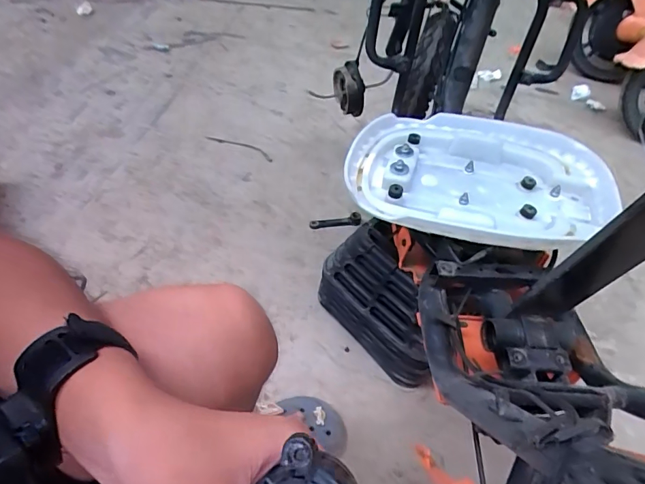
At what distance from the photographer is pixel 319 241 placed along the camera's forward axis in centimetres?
95.9

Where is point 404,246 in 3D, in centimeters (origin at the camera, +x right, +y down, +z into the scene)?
(12.5, 0.7, 65.6)

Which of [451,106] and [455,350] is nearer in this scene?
[455,350]

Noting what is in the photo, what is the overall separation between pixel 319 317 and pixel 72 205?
1.895 ft

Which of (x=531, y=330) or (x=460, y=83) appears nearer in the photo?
(x=531, y=330)

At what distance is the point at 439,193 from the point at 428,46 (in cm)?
38.1

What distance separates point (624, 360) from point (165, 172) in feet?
3.494

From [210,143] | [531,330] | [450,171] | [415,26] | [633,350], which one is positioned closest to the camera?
[531,330]

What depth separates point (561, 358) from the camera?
48.1 cm

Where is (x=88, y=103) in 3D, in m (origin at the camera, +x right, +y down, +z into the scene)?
(-0.617, -0.365, 1.131)

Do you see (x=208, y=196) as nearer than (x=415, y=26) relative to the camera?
No

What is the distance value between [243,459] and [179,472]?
2.7 centimetres

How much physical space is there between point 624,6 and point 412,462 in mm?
1820

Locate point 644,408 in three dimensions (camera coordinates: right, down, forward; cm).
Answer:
(33.2, 17.2, 44.9)

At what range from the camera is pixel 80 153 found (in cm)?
101.8

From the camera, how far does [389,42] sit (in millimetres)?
1019

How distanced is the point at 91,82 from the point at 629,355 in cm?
145.5

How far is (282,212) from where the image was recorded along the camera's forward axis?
3.336ft

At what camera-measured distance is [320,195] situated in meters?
1.069

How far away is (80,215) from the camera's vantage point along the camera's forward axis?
904 mm

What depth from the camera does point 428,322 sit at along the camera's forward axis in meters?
0.547

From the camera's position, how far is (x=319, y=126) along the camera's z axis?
1206 millimetres

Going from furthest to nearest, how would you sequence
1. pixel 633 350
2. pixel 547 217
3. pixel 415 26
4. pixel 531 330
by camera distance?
pixel 633 350
pixel 415 26
pixel 547 217
pixel 531 330
